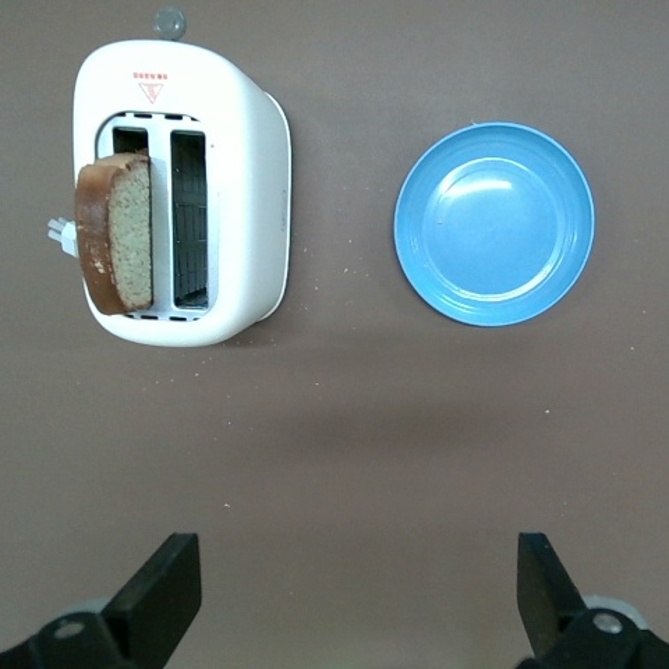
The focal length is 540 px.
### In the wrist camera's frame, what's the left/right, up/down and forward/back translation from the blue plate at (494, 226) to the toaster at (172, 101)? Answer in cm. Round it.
left: 26 cm; up: 5 cm; back: 17 cm

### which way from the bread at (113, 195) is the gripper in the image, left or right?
right

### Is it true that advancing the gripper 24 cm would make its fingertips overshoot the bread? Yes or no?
yes

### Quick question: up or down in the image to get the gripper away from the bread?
down

